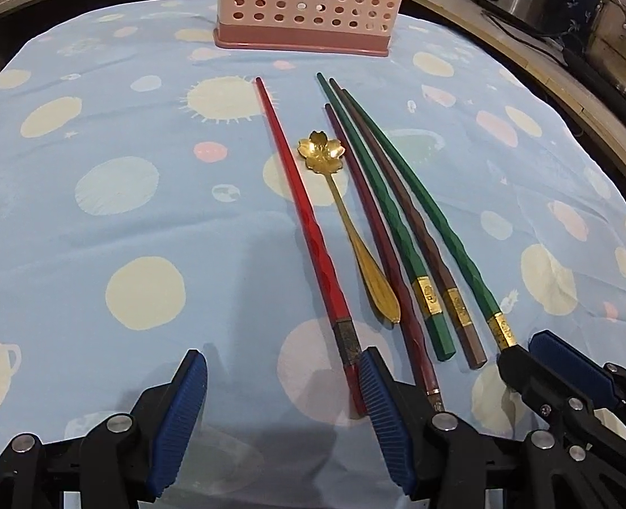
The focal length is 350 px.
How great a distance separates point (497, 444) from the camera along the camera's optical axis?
0.07 metres

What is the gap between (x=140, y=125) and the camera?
19.6 centimetres

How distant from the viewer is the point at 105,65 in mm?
241

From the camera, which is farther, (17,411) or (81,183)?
(81,183)

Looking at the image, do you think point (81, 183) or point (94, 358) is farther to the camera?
point (81, 183)

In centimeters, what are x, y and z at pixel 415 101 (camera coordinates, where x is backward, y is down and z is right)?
(-27.5, -13.2, 9.2)

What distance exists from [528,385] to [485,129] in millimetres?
239

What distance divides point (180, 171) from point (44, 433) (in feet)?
0.48

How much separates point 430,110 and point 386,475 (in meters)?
0.27

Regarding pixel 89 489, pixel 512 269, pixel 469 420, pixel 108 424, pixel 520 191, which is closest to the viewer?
pixel 89 489

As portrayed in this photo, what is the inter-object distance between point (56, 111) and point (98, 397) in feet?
0.71

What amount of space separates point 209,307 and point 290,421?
56 millimetres

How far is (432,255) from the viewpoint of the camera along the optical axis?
0.566 ft

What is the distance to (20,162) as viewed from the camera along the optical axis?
161 mm

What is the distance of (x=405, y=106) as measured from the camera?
26.5 centimetres

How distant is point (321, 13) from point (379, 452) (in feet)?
1.13

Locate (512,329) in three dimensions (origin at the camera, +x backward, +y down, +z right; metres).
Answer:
(-0.159, 0.038, 0.106)

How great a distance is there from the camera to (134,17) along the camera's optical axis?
0.32 meters

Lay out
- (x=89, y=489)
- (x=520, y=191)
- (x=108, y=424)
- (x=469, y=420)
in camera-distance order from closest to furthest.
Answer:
(x=89, y=489) < (x=108, y=424) < (x=469, y=420) < (x=520, y=191)

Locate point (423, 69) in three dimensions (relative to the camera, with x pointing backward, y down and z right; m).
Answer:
(-0.332, -0.202, 0.125)

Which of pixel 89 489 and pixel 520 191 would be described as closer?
pixel 89 489

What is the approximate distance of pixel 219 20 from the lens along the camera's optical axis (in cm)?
26.8

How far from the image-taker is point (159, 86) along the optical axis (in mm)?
226
